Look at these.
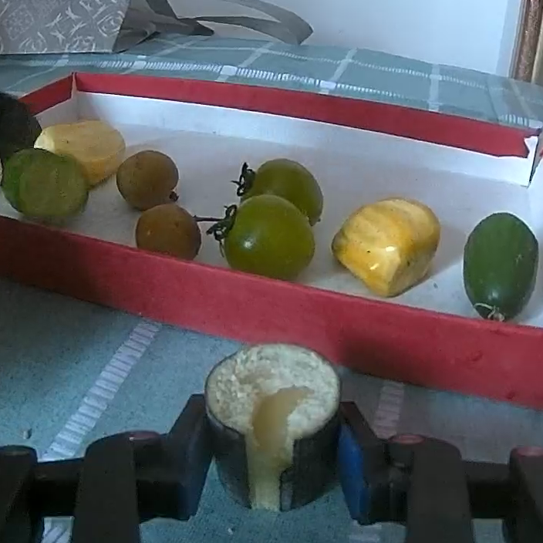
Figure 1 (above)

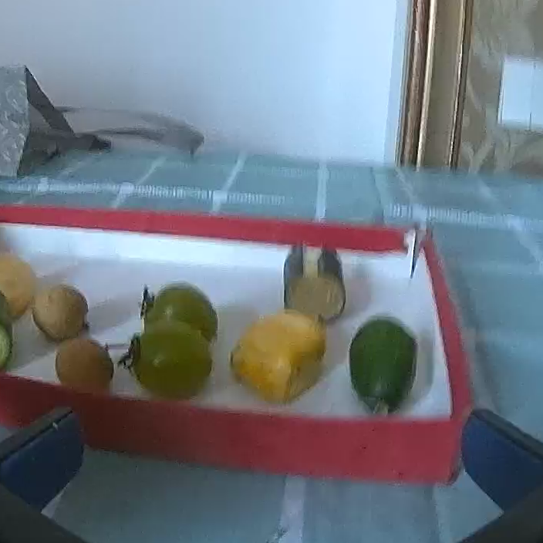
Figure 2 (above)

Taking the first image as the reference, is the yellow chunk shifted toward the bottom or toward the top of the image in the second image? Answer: Toward the bottom.
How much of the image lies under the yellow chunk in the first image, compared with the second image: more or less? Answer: More.
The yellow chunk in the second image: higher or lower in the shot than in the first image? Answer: Lower.
